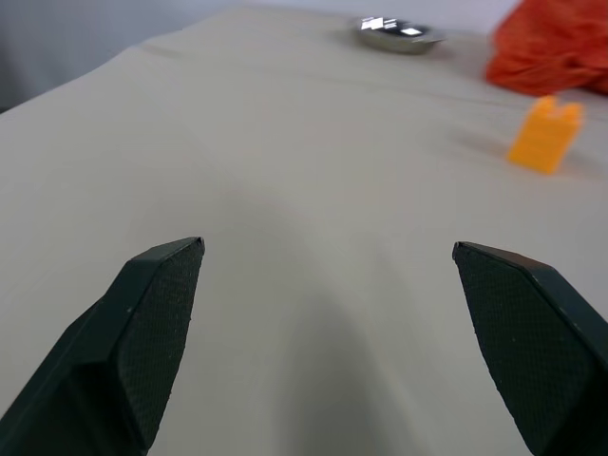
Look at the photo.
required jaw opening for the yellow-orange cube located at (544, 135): 3.3 cm
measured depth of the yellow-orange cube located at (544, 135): 25.2 cm
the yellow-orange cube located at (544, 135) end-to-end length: 4.9 cm
